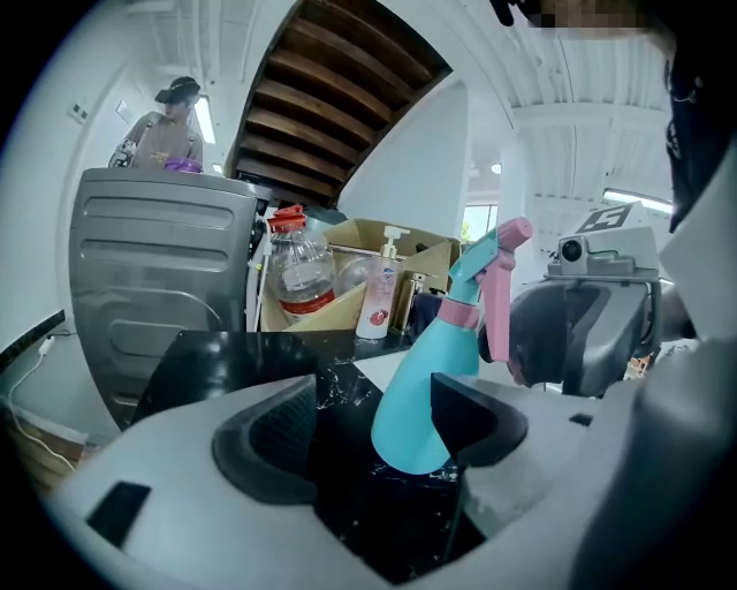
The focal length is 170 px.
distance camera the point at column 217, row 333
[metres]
0.24 m
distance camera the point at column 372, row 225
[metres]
0.78 m
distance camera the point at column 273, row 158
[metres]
1.29 m
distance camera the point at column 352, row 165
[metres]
1.56 m
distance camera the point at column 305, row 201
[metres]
1.85 m
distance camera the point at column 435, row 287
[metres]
0.54 m
